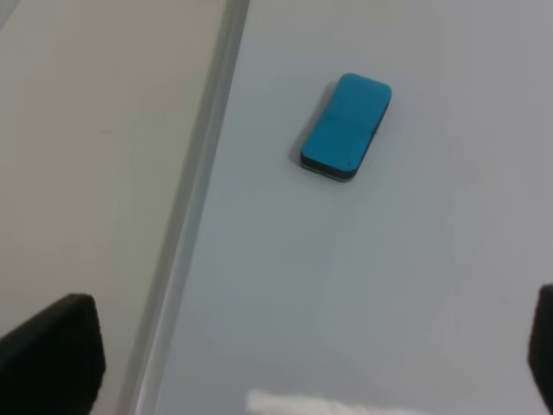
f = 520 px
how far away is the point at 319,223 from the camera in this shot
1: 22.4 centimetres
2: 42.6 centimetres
2
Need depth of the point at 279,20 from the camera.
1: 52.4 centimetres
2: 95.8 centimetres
1
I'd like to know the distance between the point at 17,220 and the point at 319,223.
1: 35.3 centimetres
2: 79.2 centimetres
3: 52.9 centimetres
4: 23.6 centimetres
4
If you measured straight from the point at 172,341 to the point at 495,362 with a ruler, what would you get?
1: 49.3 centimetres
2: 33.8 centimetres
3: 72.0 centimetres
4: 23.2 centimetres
4
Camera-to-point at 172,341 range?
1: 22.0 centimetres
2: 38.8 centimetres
2
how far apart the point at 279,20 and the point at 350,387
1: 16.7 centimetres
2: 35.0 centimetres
2
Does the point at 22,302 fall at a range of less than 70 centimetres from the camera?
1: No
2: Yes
2
